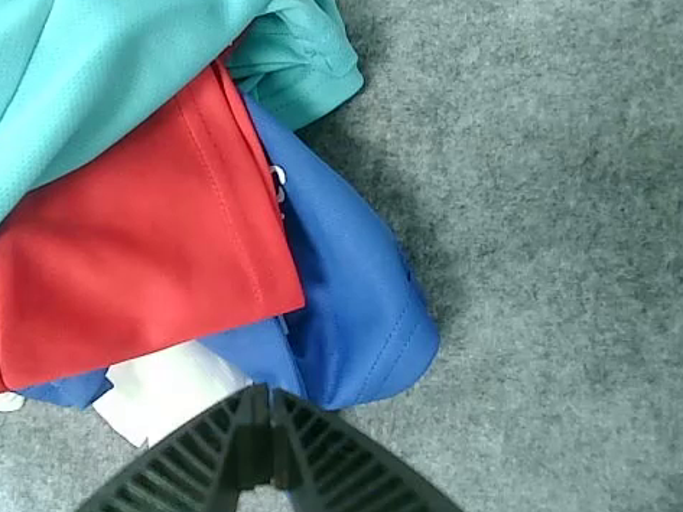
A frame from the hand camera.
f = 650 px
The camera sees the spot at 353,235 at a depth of 23.6 cm.
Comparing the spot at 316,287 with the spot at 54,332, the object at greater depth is the spot at 316,287.
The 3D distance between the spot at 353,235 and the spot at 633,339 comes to 11.8 cm.
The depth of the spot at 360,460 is 10.6 cm.
